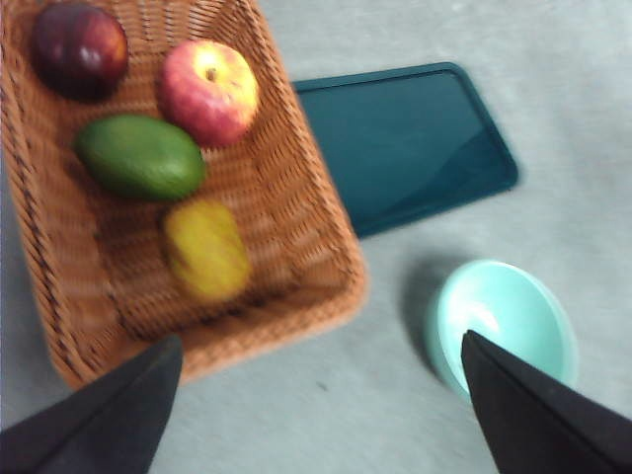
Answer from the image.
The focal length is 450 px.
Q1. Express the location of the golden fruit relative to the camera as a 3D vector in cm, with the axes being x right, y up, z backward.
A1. (-7.6, -0.8, -29.0)

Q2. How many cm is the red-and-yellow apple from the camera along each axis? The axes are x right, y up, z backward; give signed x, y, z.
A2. (-7.8, 10.1, -31.0)

